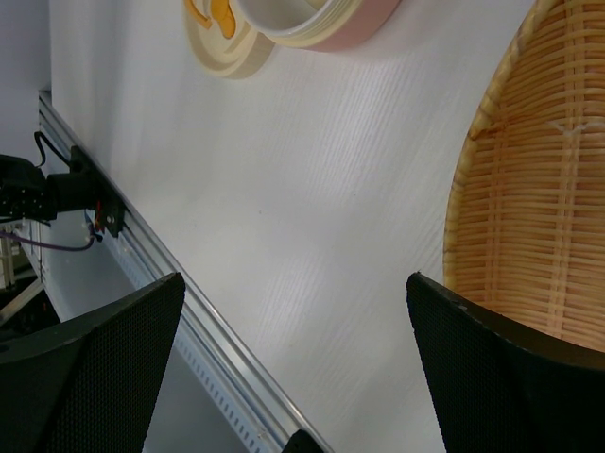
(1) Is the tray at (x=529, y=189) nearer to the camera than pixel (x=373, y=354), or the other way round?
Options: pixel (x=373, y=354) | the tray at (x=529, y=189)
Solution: the tray at (x=529, y=189)
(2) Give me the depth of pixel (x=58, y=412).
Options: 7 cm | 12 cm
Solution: 7 cm
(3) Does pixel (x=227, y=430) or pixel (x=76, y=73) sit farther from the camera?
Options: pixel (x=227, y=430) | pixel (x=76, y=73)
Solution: pixel (x=76, y=73)
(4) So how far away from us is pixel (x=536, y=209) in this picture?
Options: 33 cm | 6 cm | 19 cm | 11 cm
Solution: 19 cm
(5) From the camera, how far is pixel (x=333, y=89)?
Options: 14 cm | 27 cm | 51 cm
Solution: 27 cm
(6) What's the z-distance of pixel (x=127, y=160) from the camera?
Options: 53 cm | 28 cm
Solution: 53 cm
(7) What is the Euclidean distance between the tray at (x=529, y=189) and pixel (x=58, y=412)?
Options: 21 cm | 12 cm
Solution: 21 cm
